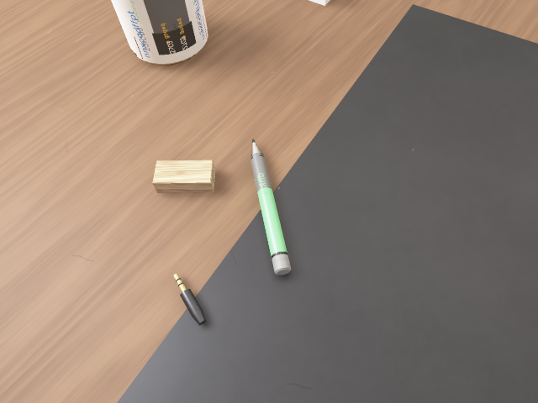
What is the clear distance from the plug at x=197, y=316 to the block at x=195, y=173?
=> about 63 mm
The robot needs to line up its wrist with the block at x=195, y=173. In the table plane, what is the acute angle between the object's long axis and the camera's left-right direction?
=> about 0 deg
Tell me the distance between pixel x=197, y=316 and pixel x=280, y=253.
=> about 62 mm
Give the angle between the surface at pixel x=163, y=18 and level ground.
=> about 90 deg
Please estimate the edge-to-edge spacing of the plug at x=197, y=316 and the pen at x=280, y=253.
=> about 49 mm
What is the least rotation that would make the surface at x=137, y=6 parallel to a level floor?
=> about 90 deg
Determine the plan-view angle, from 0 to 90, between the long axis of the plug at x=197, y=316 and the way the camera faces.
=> about 31 deg
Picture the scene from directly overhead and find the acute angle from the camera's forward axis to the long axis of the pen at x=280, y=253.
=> about 8 deg
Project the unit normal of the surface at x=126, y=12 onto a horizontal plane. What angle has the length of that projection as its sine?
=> about 89 deg
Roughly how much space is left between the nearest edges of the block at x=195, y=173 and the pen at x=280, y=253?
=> about 27 mm
